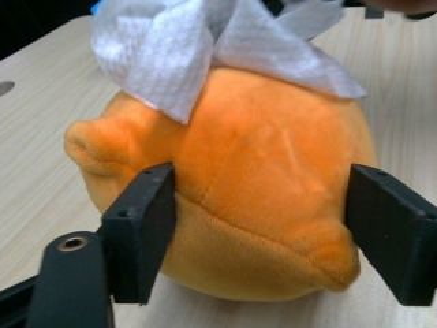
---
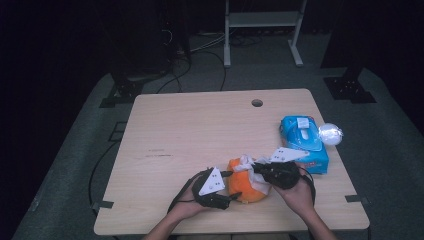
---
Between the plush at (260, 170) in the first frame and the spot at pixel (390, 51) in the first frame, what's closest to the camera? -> plush at (260, 170) in the first frame
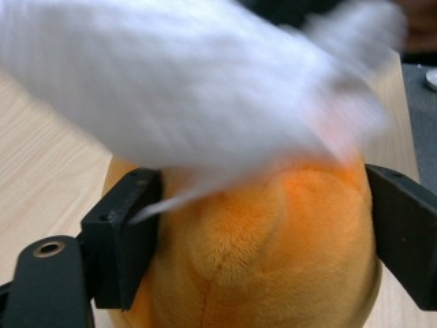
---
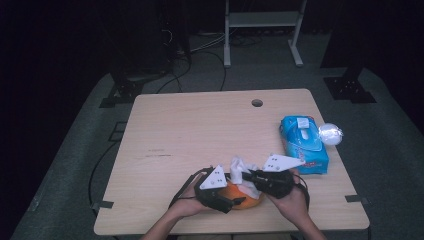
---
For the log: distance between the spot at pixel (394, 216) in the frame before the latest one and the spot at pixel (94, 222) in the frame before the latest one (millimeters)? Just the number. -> 74
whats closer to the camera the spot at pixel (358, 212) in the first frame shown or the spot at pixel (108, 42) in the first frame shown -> spot at pixel (358, 212) in the first frame shown
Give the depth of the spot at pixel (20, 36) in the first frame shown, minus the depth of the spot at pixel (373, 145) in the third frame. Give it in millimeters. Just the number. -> 1342
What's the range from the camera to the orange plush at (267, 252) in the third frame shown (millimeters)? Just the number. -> 64
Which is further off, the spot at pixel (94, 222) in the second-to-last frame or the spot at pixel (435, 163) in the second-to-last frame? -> spot at pixel (435, 163) in the second-to-last frame
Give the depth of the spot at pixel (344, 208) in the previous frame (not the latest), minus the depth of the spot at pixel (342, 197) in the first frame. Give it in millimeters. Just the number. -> -23
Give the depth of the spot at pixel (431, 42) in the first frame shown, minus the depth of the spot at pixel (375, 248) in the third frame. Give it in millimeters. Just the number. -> 202
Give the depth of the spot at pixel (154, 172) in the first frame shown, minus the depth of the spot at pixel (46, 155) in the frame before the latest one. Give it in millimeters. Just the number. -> -152
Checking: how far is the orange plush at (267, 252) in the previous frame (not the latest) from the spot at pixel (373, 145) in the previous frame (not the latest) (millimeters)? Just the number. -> 202
